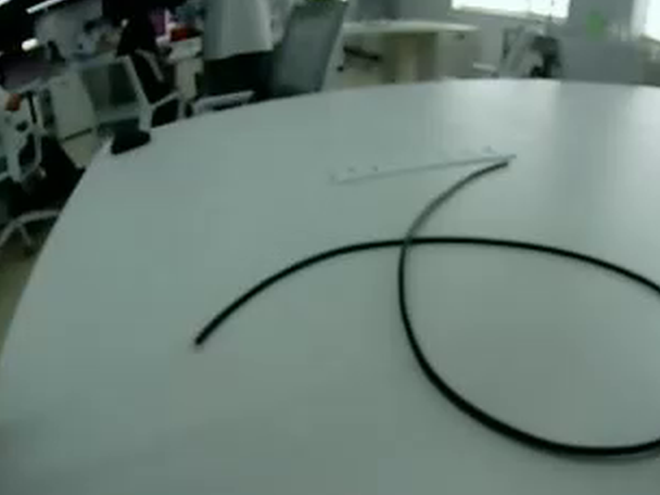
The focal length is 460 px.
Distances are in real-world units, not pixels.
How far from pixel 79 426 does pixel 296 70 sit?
1.315 meters

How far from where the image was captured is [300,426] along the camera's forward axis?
0.958ft

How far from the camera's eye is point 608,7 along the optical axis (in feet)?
7.509

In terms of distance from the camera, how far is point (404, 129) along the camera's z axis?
0.823 metres

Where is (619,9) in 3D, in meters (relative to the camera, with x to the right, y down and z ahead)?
(1.663, -1.617, 2.216)

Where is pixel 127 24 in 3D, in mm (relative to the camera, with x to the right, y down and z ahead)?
(-1216, -1265, 2211)

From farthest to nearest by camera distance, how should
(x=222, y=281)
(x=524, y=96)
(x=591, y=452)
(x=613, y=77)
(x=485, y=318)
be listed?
(x=613, y=77), (x=524, y=96), (x=222, y=281), (x=485, y=318), (x=591, y=452)

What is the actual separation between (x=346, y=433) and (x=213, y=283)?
0.228 metres

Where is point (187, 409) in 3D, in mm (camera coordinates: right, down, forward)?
(-111, 113, 316)

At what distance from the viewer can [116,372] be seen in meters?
0.359

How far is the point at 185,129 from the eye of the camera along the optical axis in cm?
101.3

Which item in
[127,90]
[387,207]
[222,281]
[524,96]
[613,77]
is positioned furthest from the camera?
[127,90]

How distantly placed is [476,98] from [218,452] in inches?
38.85

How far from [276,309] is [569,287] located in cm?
26.9

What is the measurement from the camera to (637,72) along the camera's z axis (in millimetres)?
1417

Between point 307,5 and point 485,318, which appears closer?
point 485,318

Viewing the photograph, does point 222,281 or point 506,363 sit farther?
point 222,281

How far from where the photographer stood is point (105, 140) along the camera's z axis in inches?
99.37

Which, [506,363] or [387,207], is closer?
[506,363]

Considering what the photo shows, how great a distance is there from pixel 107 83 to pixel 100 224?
2148mm

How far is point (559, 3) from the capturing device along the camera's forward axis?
2748mm

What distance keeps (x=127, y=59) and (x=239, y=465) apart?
2.461m

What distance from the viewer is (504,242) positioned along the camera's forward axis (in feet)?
1.494
